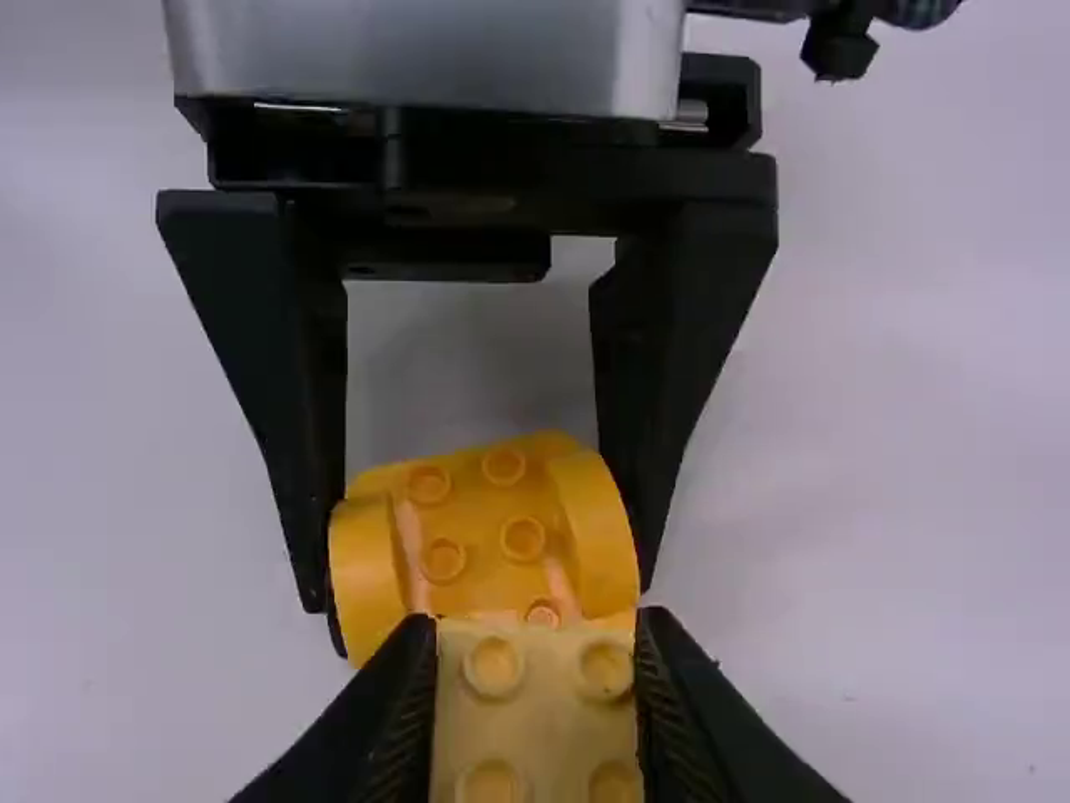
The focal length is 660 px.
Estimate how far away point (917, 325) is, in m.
0.194
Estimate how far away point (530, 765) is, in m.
0.090
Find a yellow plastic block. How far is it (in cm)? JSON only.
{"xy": [507, 531], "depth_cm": 12.4}
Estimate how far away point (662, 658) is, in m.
0.078
